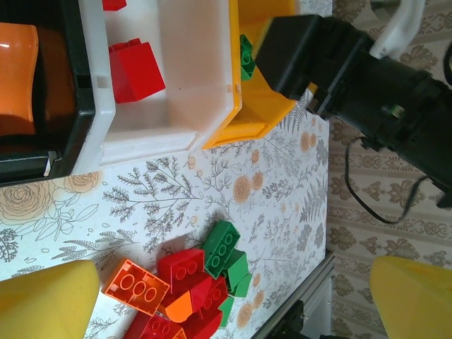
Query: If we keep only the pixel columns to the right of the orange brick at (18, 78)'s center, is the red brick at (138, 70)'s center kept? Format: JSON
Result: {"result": "yes"}
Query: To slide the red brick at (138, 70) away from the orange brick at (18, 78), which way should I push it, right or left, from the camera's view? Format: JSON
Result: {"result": "right"}
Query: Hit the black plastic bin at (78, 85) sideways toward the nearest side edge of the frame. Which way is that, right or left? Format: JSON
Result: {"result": "left"}
